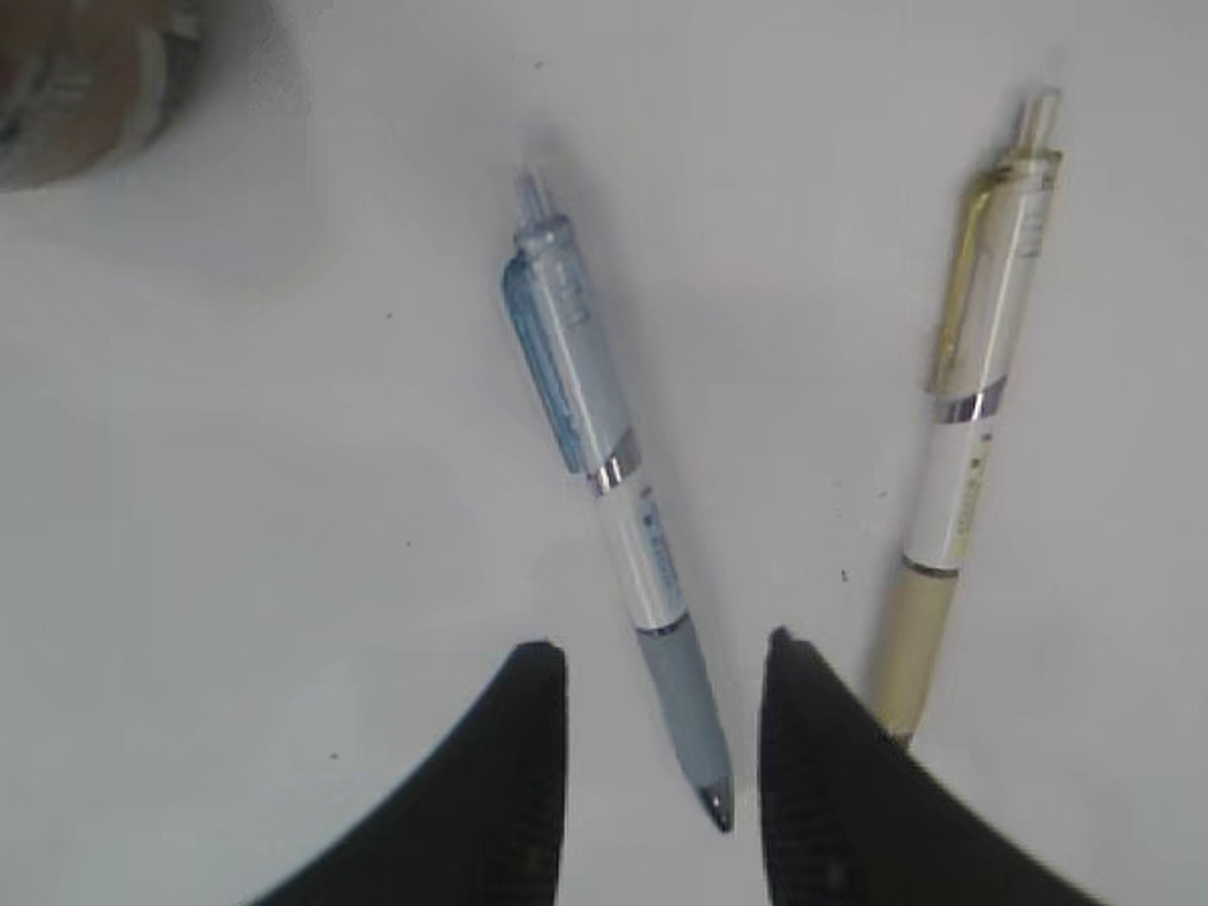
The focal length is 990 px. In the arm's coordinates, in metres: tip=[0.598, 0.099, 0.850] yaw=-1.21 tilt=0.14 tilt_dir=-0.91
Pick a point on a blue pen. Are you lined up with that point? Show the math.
Blue pen: pixel (610, 488)
Going straight down, the gripper lands at: (609, 480)
Offset right in the image ≈ 0.001 m
Offset up in the image ≈ -0.001 m
Image right, in the arm's axes = (cos(yaw), sin(yaw)) = (cos(-1.21), sin(-1.21)) = (0.353, -0.936)
Image up, in the arm's axes = (-sin(yaw), cos(yaw)) = (0.936, 0.353)
Move = offset right · image right + offset up · image up = 0.001 · (0.353, -0.936) + (-0.001) · (0.936, 0.353) = (-0.001, -0.001) m
New position = tip + move = (0.598, 0.099) + (-0.001, -0.001) = (0.597, 0.098) m
Distance to move = √((-0.001)² + (-0.001)²) = 0.001 m
Lined up (within 0.02 m)? 0.001 < 0.02, so yes
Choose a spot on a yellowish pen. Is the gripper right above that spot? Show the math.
Yellowish pen: pixel (970, 433)
Going straight down, the gripper lands at: (609, 480)
Offset right in the image ≈ 0.072 m
Offset up in the image ≈ 0.009 m
Image right, in the arm's axes = (cos(yaw), sin(yaw)) = (cos(-1.21), sin(-1.21)) = (0.353, -0.936)
Image up, in the arm's axes = (-sin(yaw), cos(yaw)) = (0.936, 0.353)
Move = offset right · image right + offset up · image up = 0.072 · (0.353, -0.936) + 0.009 · (0.936, 0.353) = (0.034, -0.064) m
New position = tip + move = (0.598, 0.099) + (0.034, -0.064) = (0.632, 0.035) m
Distance to move = √(0.034² + (-0.064)²) = 0.072 m
Lined up (within 0.02 m)? 0.072 ≥ 0.02, so no
